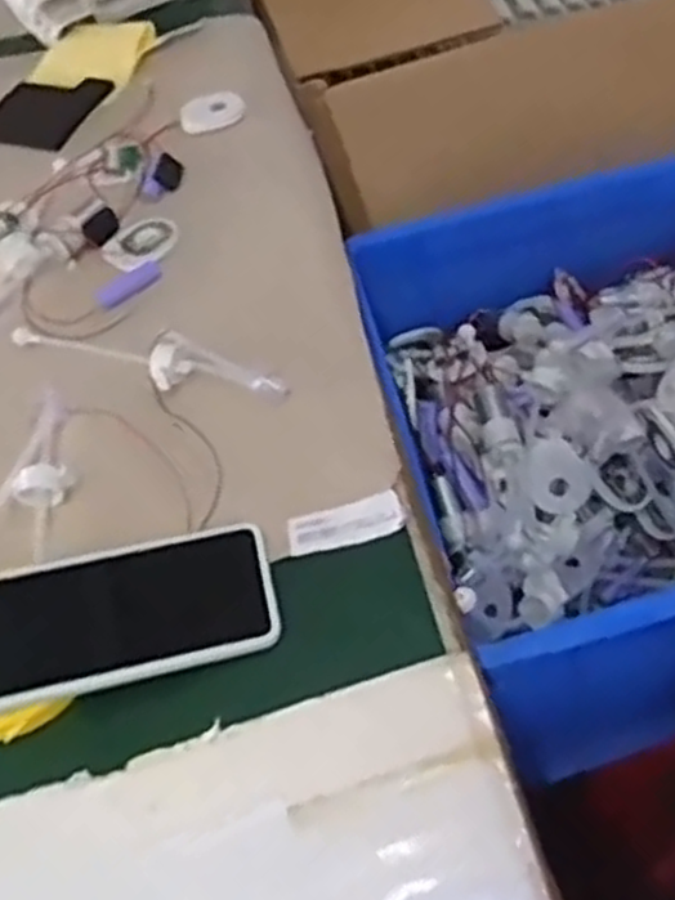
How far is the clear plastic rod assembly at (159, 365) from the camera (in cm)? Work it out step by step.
Endpoints: (12, 332), (288, 391)
Actual size ≈ 19.5 cm
Apparent size = √((288 − 12)² + (391 − 332)²) = 282 px
Focal length ≈ 950 px
Distance = focal length × actual size / apparent size = 950 × 19.5 / 282 = 65.7 cm
